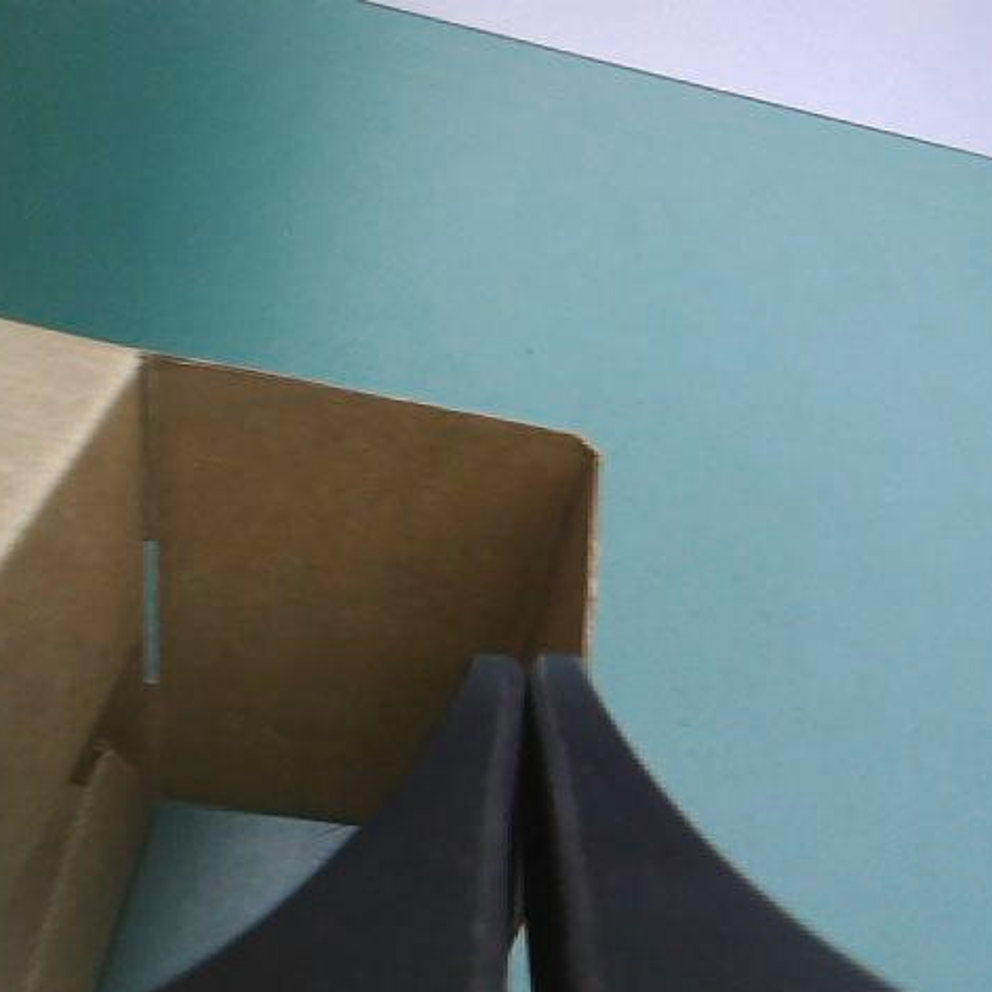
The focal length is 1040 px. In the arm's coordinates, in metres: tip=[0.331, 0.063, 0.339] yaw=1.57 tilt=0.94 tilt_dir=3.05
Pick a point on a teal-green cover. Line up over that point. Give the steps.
Teal-green cover: pixel (873, 369)
Where the gripper would land: (404, 988)
Gap right in the image ~ 0.208 m
Gap up in the image ~ 0.276 m
Image right, in the arm's axes = (cos(yaw), sin(yaw)) = (cos(1.57), sin(1.57)) = (0.001, 1.000)
Image up, in the arm's axes = (-sin(yaw), cos(yaw)) = (-1.000, 0.001)
Move = gap right * image right + gap up * image up = 0.208 * (0.001, 1.000) + 0.276 * (-1.000, 0.001) = (-0.276, 0.208) m
New position = tip + move = (0.331, 0.063) + (-0.276, 0.208) = (0.055, 0.271) m
Distance to move = sqrt((-0.276)**2 + 0.208**2) = 0.346 m
Lined up before moving (within 0.02 m)? 0.346 >= 0.02, so no
